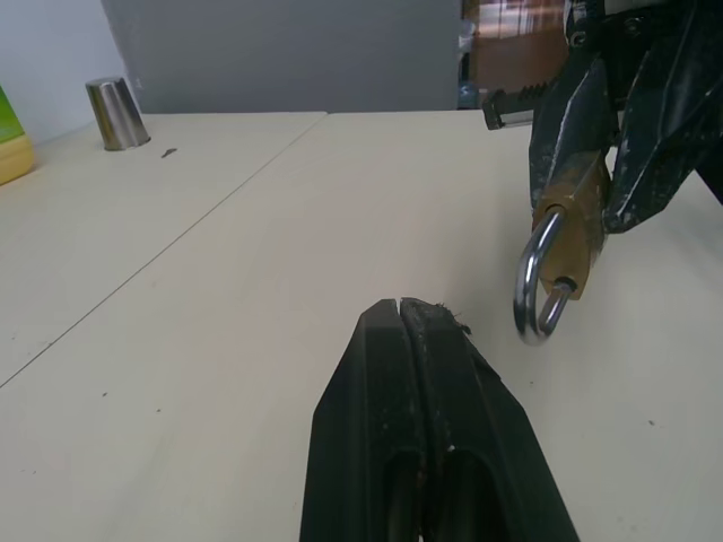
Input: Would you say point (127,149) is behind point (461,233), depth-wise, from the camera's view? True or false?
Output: True.
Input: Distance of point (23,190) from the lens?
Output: I'd say 0.476 metres.
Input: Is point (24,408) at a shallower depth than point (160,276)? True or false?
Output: True.
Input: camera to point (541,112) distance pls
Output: Looks like 0.120 metres.
